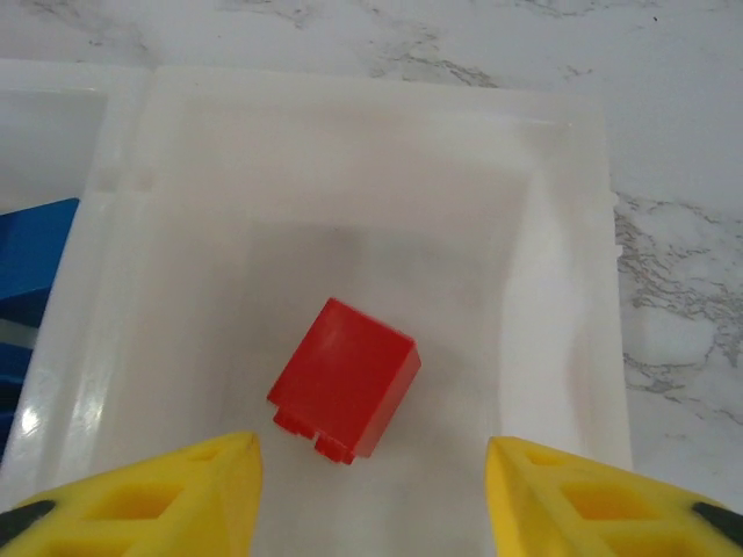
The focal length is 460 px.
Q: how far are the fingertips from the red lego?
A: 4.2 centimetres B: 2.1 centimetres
A: 4.2 centimetres
